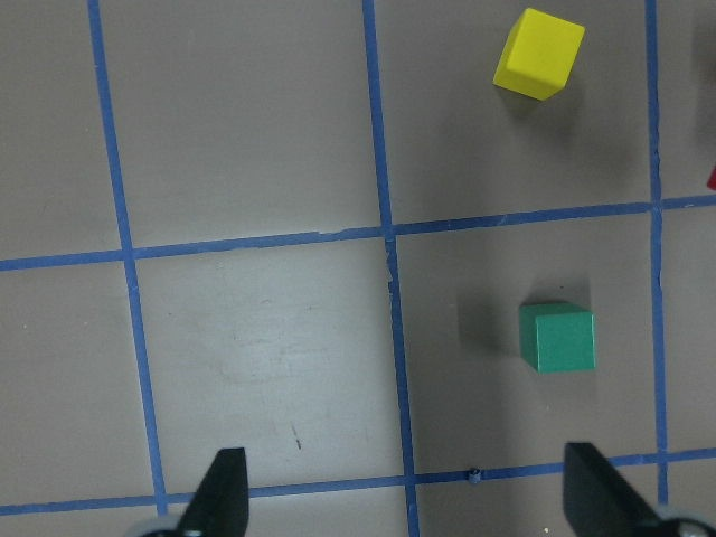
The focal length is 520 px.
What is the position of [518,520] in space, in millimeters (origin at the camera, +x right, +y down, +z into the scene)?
(147, 246, 507)

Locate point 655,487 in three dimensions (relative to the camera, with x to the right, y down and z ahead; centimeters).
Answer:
(27.6, 21.1, 49.9)

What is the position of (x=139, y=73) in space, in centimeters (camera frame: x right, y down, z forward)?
(-19.5, -16.6, 44.7)

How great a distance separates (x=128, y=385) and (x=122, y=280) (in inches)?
3.96

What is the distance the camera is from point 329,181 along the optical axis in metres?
0.46

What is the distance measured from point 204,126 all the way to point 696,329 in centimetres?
47.9

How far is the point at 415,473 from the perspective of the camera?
500mm

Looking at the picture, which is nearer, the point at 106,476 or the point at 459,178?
the point at 459,178

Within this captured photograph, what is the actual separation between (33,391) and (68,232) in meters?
0.16

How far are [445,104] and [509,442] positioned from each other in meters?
0.32

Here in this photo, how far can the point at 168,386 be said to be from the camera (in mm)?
491

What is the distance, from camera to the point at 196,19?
439 millimetres

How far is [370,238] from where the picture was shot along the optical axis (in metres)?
0.47

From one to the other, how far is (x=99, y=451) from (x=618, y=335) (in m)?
0.50

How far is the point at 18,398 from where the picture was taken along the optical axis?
49.4 cm

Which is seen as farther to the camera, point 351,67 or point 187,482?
point 187,482

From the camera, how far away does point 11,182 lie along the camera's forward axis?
46.2 centimetres

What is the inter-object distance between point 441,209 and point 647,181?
18.2 centimetres

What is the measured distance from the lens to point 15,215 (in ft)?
1.53

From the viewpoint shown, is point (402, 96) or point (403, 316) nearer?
point (402, 96)

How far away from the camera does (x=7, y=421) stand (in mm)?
498
